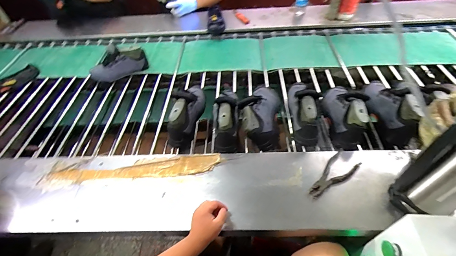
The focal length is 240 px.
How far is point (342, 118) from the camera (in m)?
0.767
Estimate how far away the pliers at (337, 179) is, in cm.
68.0
